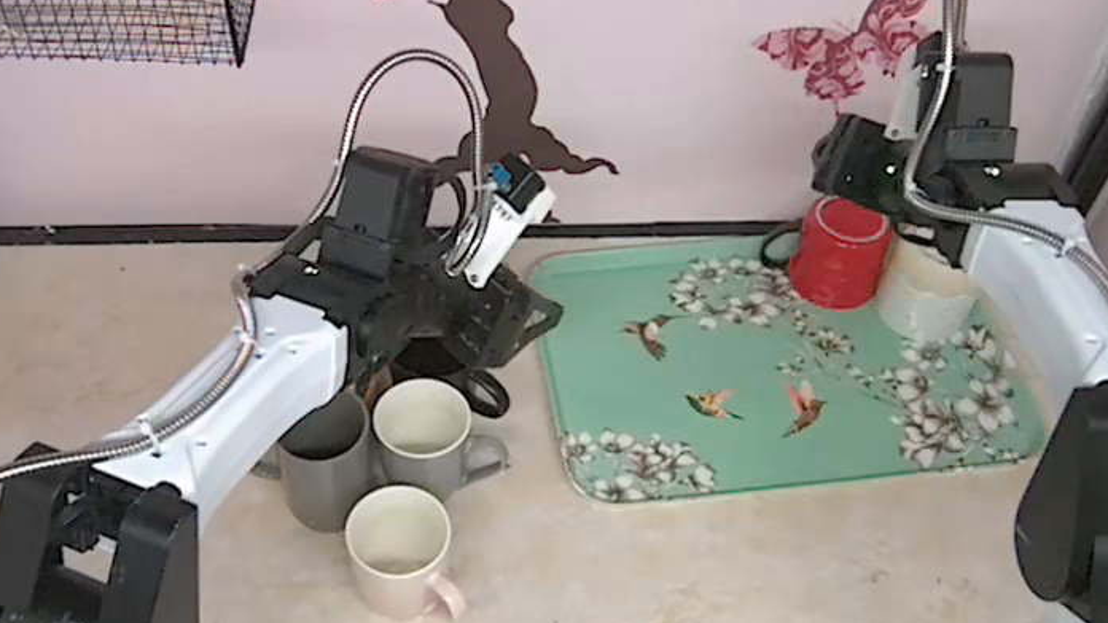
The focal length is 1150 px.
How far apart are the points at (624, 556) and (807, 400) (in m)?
0.246
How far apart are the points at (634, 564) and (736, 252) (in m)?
0.383
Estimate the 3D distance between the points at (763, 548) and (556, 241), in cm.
41.1
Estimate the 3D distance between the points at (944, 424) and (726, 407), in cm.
20.2
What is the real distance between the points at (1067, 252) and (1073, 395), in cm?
12.6
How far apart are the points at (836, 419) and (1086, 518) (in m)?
0.481
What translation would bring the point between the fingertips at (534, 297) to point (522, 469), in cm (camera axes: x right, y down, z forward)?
-0.3, 15.1, 11.7
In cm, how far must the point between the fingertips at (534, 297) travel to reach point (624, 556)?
24.3
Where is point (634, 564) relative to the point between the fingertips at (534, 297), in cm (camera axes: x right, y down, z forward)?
9.0, 22.7, 6.2
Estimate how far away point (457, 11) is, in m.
1.085
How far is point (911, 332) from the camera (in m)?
1.148
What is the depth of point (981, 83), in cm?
79.7
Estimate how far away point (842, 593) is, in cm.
97.2
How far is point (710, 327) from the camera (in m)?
1.147
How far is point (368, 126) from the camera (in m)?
0.743
